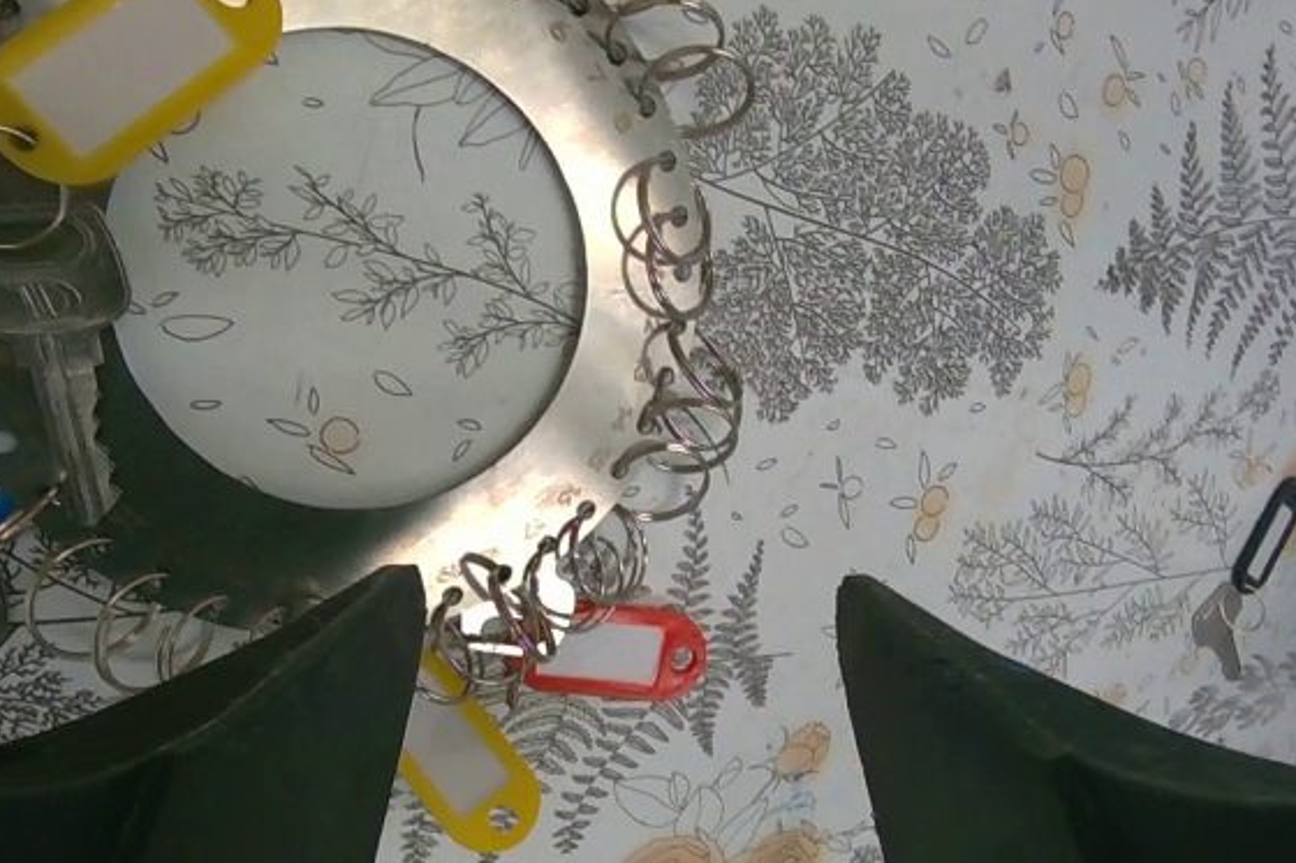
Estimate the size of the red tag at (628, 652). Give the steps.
Real span ≈ 3.8 cm
Edge pixels: (558, 652), (707, 652)
Apparent span = 707 - 558 = 149 px
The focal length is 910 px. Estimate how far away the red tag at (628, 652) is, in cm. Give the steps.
Depth = focal length * real span / apparent span = 910 * 3.8 / 149 = 23.2 cm
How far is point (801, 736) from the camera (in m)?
0.259
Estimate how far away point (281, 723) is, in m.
0.094
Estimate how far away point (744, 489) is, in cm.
22.4
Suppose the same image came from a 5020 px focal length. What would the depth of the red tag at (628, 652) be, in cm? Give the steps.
Depth = focal length * real span / apparent span = 5020 * 3.8 / 149 = 128.0 cm
